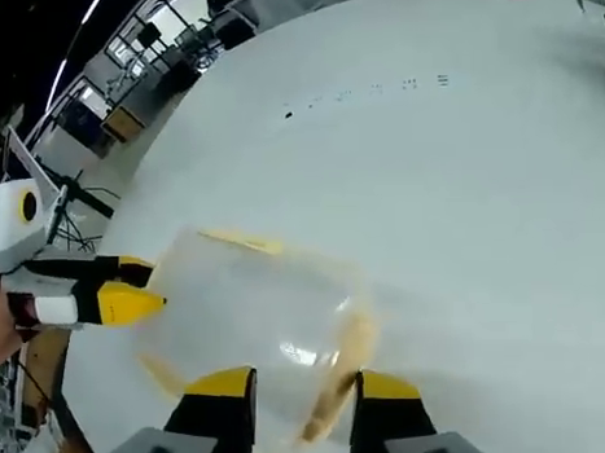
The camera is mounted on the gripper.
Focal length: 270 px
1. Depth estimate for the spot at pixel (130, 395), please. No need to be exact. Reply in plain English.
0.25 m or so.
2. How much depth separates the spot at pixel (465, 211) from the spot at pixel (192, 114)? No need to be exact. Reply in plain English.
The spot at pixel (192, 114) is farther by 0.41 m.
3. For this image, determine the depth of the spot at pixel (356, 278). No need to be exact. Reply in plain English.
The camera is 0.20 m from the spot at pixel (356, 278).
4. The spot at pixel (522, 297) and the spot at pixel (147, 219): how much farther off is the second one? No need to be exact. Reply in plain English.
Looks like 0.30 m.
5. does the spot at pixel (305, 38) exceed 0.9 m in distance from the camera
no
6. Estimate the distance that separates the spot at pixel (465, 211) and the spot at pixel (522, 297). No need to be exact. Reply in plain English.
Close to 0.08 m.
